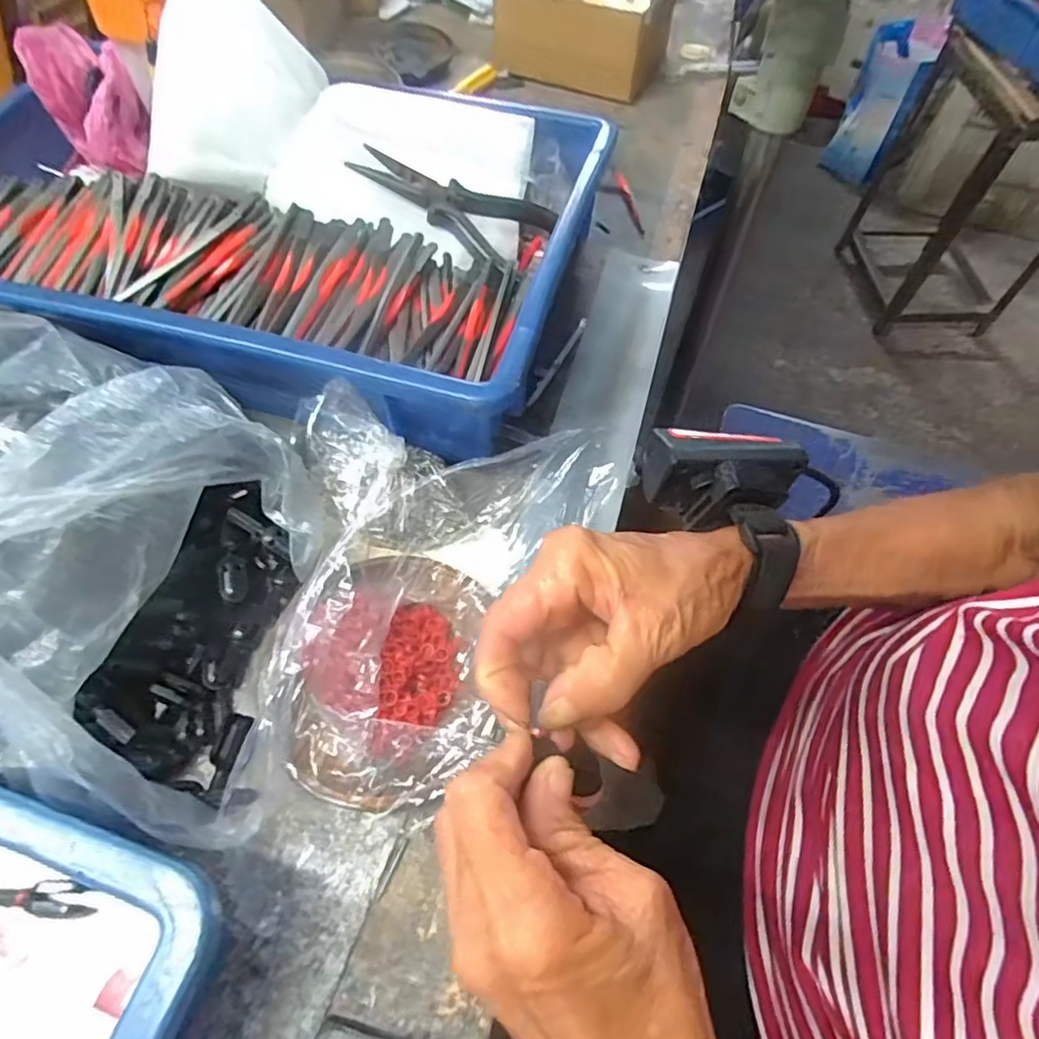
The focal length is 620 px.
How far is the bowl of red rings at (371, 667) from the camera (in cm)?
28.1
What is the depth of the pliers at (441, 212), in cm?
43.0
